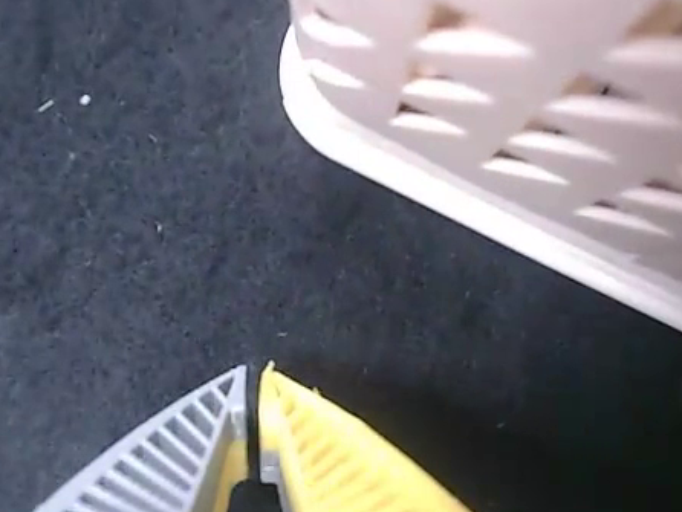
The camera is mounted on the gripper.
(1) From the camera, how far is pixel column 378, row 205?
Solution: around 17.3 cm
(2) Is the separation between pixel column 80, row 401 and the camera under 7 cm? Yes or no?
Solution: no
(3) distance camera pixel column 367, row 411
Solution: around 16.6 cm
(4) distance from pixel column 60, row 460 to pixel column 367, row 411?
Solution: around 7.7 cm
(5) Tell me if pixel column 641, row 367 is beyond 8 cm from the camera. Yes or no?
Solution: yes
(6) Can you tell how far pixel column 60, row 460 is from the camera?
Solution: around 16.6 cm
